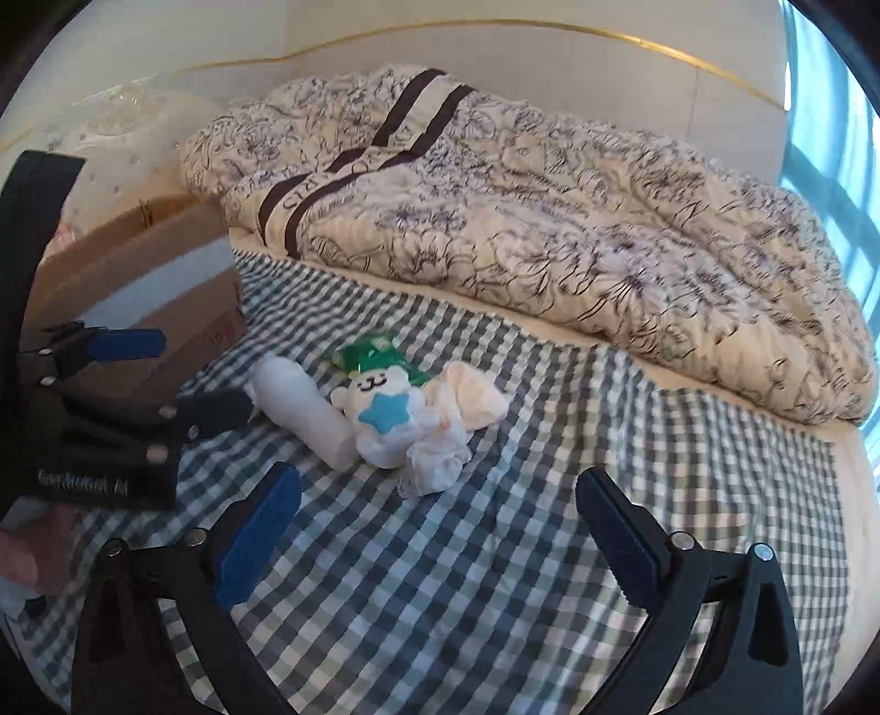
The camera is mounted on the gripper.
i need the depth for the white bottle at pixel [279, 388]
Approximately 21.0 cm.
Planning a pinch grasp: is the small white plush toy at pixel [389, 416] narrower than the 6 cm finger gap? (yes/no)
yes
I'd like to know which is nearer the camera: the green packet at pixel [374, 351] or the small white plush toy at pixel [389, 416].
the small white plush toy
